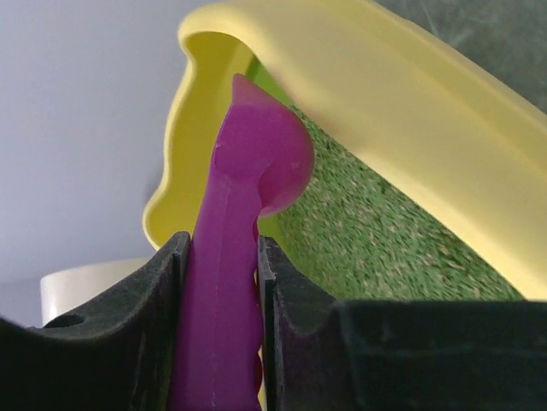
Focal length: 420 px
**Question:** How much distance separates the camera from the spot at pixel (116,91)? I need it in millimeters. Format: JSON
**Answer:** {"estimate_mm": 486}

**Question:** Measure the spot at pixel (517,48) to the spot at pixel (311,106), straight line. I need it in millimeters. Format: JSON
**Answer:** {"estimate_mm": 151}

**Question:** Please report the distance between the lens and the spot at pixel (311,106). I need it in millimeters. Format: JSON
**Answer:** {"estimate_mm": 184}

